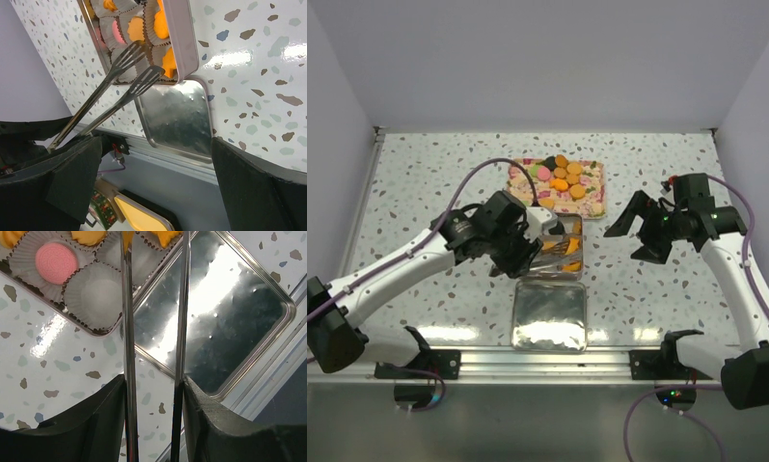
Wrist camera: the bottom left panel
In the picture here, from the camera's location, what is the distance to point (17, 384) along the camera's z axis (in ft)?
0.98

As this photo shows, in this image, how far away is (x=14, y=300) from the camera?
26.9 centimetres

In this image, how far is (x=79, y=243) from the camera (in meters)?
0.23

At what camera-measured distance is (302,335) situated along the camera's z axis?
31.8 centimetres

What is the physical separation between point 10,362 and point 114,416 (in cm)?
24.6

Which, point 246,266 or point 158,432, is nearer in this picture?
point 246,266

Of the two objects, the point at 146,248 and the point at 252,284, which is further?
the point at 252,284

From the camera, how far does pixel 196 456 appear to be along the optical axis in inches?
3.22

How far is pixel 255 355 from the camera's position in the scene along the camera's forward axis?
12.49 inches

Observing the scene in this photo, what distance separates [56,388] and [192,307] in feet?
0.70

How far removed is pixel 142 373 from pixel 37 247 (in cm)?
19.5

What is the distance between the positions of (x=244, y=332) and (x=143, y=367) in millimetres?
152

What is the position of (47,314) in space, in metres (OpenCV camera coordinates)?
(-0.131, -0.039, 0.277)

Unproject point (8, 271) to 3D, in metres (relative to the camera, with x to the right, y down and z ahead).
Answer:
(-0.149, -0.077, 0.231)

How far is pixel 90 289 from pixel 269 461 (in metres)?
0.26

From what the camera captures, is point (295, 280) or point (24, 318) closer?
point (24, 318)

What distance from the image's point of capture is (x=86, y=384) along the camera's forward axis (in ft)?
1.01

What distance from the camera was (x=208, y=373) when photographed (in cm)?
31.8

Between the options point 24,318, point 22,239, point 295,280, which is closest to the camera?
point 22,239

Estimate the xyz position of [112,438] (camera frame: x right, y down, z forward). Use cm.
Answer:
(-1.9, 4.2, 10.3)

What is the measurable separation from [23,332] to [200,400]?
26.2 cm

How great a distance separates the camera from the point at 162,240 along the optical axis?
23.6 cm

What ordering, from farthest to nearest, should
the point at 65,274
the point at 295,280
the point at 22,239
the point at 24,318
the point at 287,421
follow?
the point at 287,421 > the point at 295,280 > the point at 24,318 > the point at 65,274 > the point at 22,239
